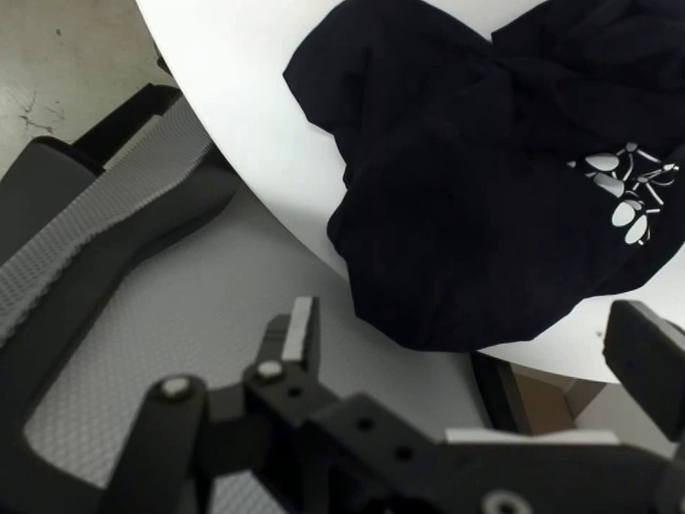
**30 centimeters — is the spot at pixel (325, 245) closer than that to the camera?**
No

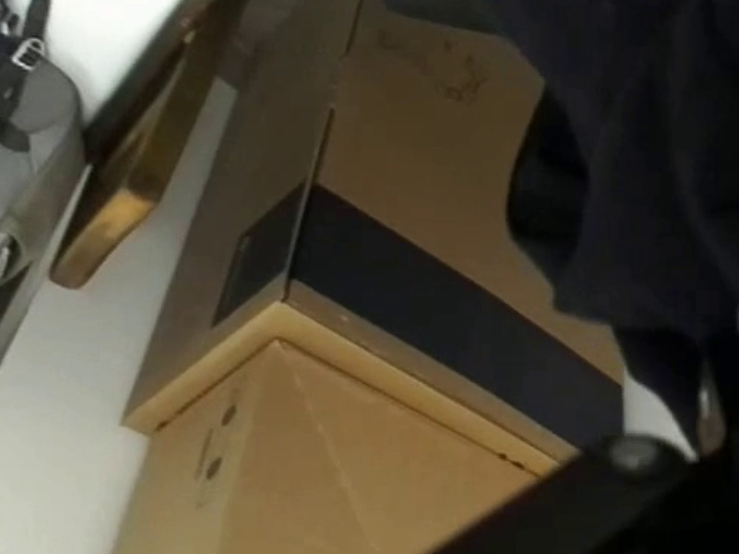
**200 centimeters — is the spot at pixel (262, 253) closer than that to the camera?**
Yes

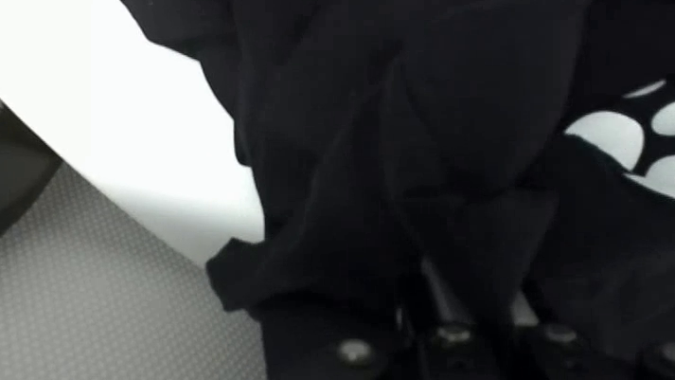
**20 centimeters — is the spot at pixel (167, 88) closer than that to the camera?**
No

